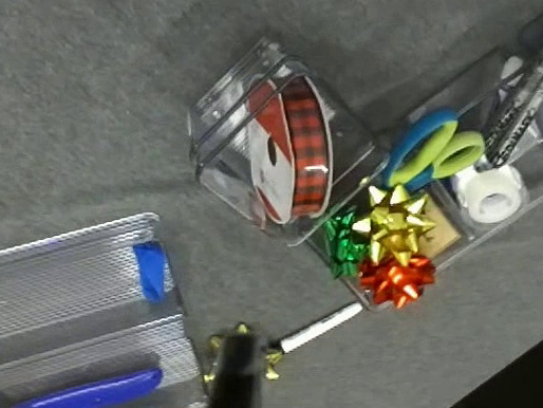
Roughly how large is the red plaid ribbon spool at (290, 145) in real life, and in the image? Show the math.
Physical span ≈ 8.5 cm
Endpoints: (286, 84), (295, 217)
Span in the image = √((295 - 286)² + (217 - 84)²) = 133 px
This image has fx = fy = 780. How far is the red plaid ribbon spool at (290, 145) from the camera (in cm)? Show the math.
Distance from the camera = focal length × physical span / span in the image = 780 × 8.5 / 133 = 49.8 cm
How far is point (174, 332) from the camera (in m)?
0.68
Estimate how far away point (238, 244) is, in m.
0.67
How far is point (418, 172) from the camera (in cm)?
58.7
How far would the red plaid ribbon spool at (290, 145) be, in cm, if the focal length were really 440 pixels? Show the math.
Distance from the camera = focal length × physical span / span in the image = 440 × 8.5 / 133 = 28.1 cm
